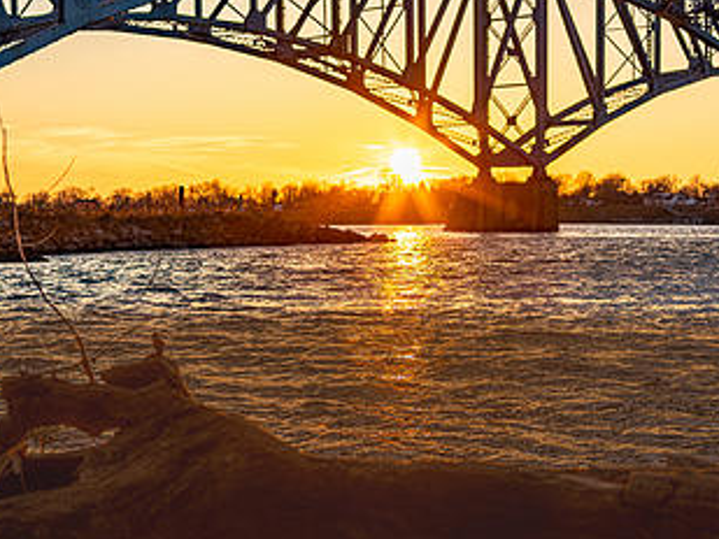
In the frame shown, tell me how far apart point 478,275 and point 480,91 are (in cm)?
2280

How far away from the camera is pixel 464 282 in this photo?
25.3m

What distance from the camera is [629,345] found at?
13148mm

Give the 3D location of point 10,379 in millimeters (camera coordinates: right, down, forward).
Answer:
(-1338, 424, 4631)

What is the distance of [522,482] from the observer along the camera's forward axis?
337 centimetres

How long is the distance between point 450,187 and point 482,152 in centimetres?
867

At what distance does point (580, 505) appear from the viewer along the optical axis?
10.5 ft

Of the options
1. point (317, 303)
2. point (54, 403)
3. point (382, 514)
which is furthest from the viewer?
point (317, 303)

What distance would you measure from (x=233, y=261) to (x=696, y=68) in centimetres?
2417

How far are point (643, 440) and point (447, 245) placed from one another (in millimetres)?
39996

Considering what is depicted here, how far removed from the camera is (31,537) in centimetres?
320

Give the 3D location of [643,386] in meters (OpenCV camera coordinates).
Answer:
(2.56, 1.06, 9.71)

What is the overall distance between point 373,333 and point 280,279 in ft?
39.1

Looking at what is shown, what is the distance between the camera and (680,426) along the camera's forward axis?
768 centimetres

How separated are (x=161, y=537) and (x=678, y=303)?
57.6 ft

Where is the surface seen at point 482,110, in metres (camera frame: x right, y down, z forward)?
(5.65, -7.21, 49.31)

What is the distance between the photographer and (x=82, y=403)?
459cm

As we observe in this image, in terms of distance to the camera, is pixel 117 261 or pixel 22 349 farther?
pixel 117 261

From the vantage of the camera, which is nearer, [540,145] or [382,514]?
[382,514]

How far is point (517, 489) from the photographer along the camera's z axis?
3349 mm

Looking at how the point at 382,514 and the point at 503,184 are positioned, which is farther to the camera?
the point at 503,184

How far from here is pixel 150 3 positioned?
102ft

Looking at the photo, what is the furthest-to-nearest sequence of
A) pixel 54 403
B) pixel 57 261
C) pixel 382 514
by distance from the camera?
pixel 57 261 → pixel 54 403 → pixel 382 514
